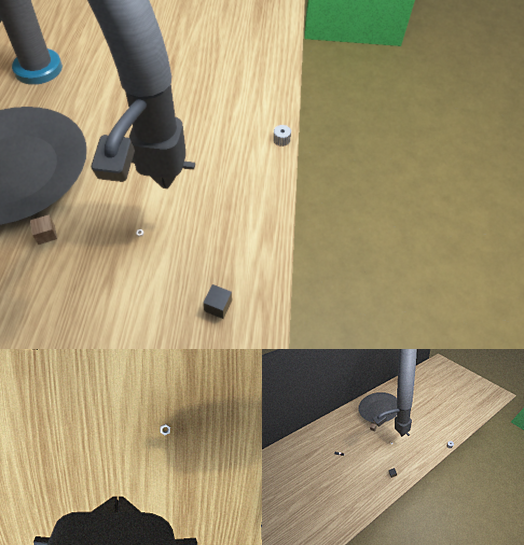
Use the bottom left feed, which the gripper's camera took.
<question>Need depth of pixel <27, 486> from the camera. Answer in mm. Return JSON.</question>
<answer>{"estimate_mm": 286}</answer>
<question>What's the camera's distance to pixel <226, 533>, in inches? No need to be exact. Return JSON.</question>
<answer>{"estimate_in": 12}</answer>
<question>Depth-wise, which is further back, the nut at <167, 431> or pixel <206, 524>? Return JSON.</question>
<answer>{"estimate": "pixel <206, 524>"}</answer>
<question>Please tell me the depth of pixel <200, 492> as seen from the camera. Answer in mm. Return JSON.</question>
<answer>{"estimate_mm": 287}</answer>
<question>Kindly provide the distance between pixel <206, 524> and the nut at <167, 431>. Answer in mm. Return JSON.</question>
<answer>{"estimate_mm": 130}</answer>
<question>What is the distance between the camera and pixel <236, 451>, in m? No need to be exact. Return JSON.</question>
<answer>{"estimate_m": 0.27}</answer>
